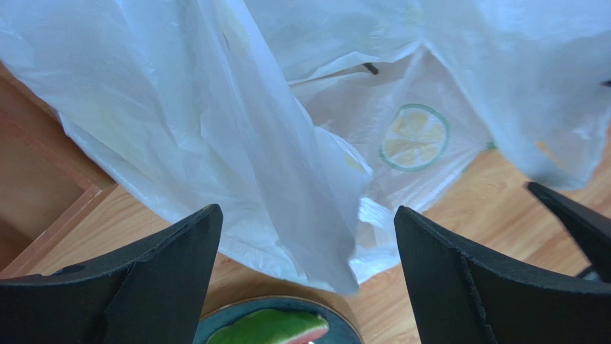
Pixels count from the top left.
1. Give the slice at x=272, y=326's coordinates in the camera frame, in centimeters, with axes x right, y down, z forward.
[-3.1, 12.6, 25.6]
